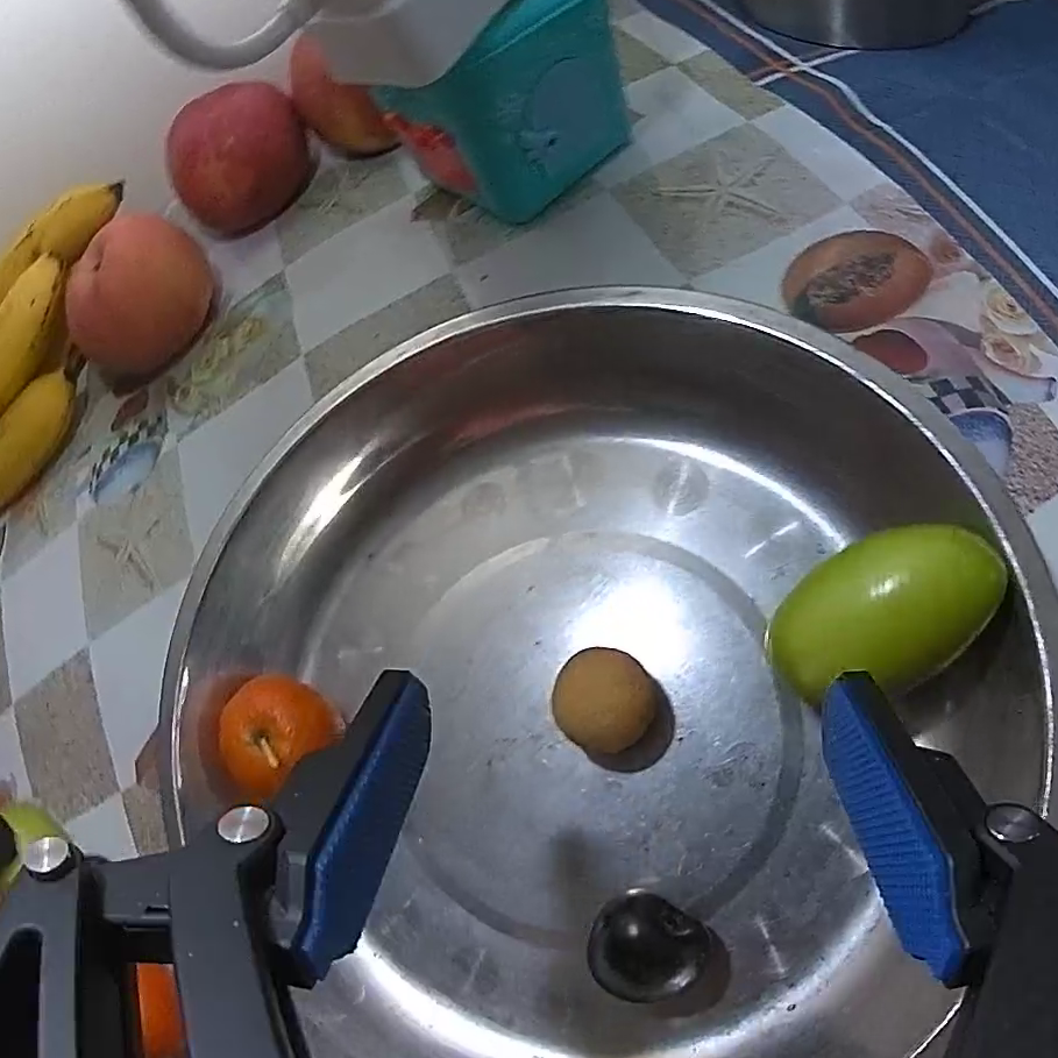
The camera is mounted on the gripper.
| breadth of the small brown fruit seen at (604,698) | 25 mm |
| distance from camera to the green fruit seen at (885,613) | 139 mm |
